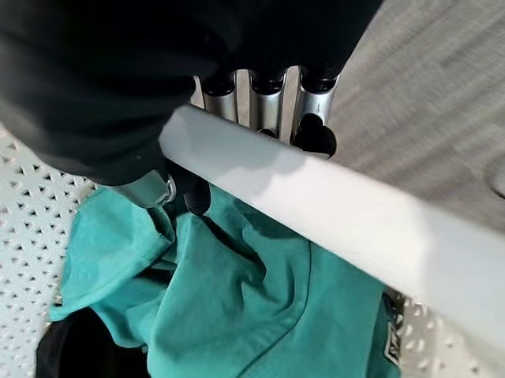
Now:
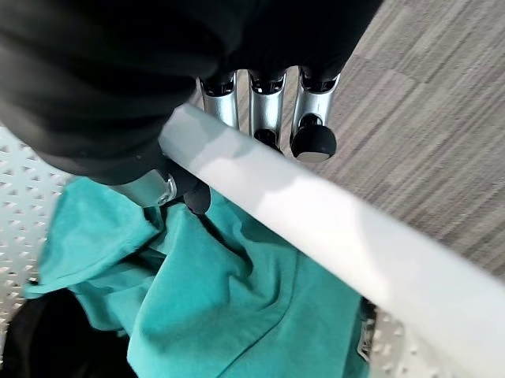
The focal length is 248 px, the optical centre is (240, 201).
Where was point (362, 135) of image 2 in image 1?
hidden
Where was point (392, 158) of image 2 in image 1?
hidden
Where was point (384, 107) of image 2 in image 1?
hidden
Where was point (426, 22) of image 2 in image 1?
out of view
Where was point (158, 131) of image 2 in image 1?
on the gripper
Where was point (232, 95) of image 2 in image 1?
on the gripper
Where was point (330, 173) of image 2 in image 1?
hidden
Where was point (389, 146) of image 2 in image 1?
hidden
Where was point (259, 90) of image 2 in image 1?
on the gripper
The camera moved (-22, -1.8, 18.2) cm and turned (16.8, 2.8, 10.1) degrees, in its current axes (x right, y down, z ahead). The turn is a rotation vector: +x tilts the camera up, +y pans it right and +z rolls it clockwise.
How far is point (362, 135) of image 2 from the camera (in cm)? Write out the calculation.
Match in image 1: hidden, so can't triangulate
Depth ≈ 67.4 cm
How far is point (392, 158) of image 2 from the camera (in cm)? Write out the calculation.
Match in image 1: hidden, so can't triangulate
Depth ≈ 62.4 cm
